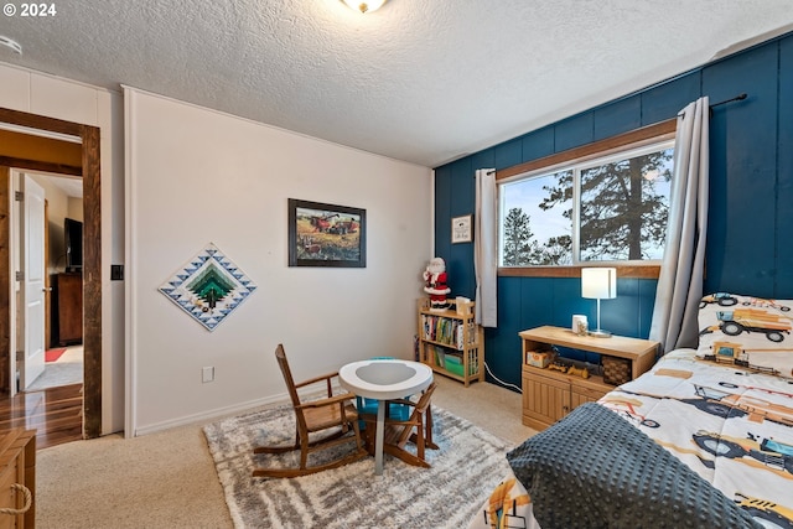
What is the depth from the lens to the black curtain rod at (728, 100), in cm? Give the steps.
Edges: (709, 106), (748, 95)
Actual size across the line of sight ≈ 24.2 cm
Size in pixels = √((748 − 709)² + (106 − 95)²) = 41 px
Focal length ≈ 310 px
Distance from the camera = focal length × actual size / size in pixels = 310 × 24.2 / 41 = 183.0 cm
